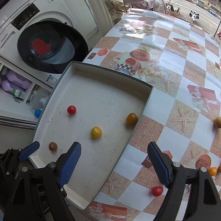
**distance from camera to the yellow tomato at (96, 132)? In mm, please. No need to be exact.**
187

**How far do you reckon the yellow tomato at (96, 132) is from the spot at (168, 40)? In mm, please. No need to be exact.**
317

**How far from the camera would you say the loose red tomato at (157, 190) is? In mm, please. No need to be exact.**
137

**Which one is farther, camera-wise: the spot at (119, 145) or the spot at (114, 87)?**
spot at (114, 87)

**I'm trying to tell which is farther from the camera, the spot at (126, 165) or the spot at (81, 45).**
spot at (81, 45)

